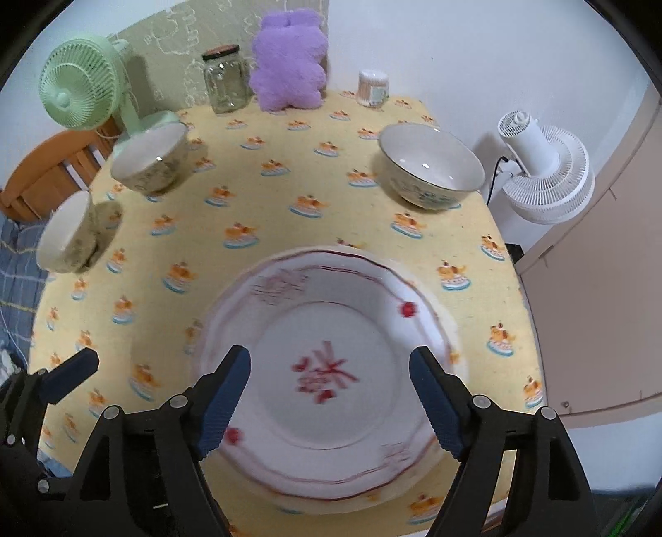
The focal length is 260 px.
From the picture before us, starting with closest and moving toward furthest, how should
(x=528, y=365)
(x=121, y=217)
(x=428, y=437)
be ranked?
(x=428, y=437) < (x=528, y=365) < (x=121, y=217)

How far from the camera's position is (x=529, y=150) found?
1.192 feet

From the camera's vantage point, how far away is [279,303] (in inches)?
7.53

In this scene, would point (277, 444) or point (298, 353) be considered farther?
point (298, 353)

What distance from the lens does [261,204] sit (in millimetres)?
281

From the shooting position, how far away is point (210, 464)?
0.161 metres

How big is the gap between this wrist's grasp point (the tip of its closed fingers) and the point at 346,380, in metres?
0.062

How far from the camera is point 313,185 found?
11.70 inches

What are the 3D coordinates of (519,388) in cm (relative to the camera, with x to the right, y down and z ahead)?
(19.9, 11.1, 19.4)

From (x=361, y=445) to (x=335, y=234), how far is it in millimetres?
200

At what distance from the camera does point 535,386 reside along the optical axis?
0.193m

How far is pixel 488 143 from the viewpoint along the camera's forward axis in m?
0.552

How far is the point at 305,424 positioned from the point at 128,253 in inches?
11.37

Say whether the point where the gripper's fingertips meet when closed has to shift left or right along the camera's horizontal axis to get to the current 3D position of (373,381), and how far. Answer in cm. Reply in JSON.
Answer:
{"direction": "right", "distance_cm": 3.2}

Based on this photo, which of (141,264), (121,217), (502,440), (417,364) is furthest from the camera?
(121,217)

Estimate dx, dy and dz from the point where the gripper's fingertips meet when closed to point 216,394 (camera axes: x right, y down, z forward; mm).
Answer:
(-40, 2, -53)

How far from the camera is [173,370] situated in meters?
0.196

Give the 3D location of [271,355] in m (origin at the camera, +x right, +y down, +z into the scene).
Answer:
(-0.043, 0.055, 0.183)

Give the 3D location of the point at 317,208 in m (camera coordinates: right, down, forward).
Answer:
(-0.013, -0.084, 0.280)

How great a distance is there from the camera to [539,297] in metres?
0.948

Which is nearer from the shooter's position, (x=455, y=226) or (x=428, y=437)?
(x=428, y=437)

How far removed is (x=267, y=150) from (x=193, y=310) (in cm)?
25.0

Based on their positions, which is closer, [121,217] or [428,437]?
[428,437]

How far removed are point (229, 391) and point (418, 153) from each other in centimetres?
31.9

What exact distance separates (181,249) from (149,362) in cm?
12.9

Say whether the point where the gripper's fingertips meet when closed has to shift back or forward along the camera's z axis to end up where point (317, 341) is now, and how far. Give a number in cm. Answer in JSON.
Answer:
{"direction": "forward", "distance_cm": 6.1}

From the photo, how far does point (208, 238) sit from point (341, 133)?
0.259 meters
